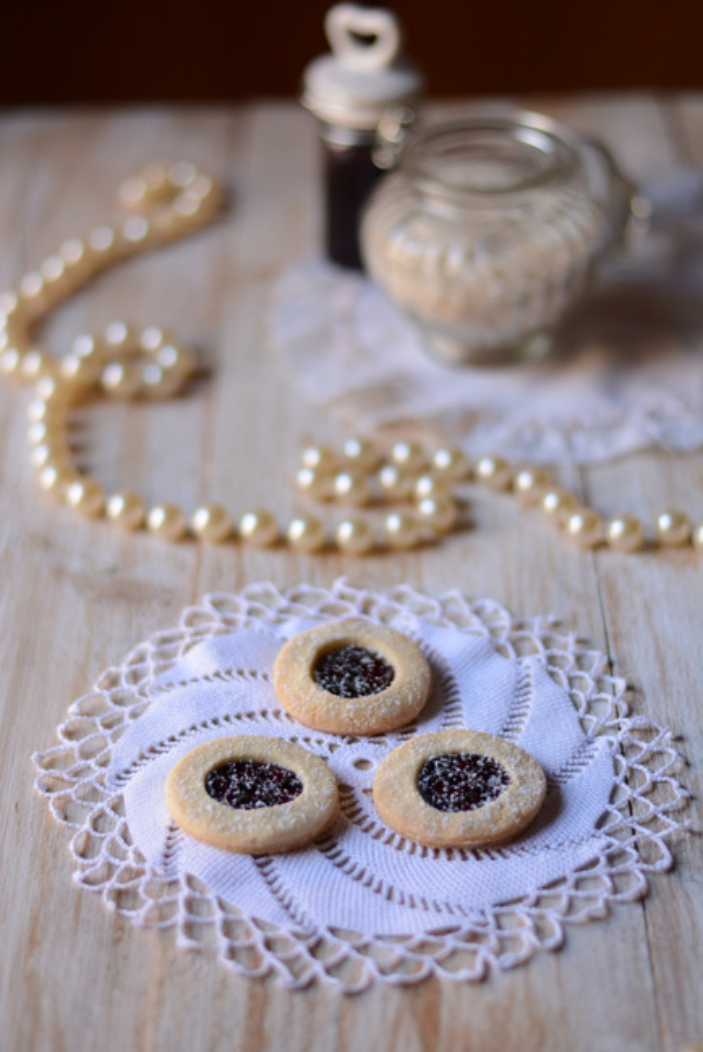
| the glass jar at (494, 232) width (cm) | 10.0 |
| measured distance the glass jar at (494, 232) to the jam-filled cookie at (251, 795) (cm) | 27.0 |
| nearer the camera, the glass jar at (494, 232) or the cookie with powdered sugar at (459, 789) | cookie with powdered sugar |
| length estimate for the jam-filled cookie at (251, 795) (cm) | 5.0 |
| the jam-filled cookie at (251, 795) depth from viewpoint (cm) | 54.4 |
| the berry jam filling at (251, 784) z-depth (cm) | 54.7 |
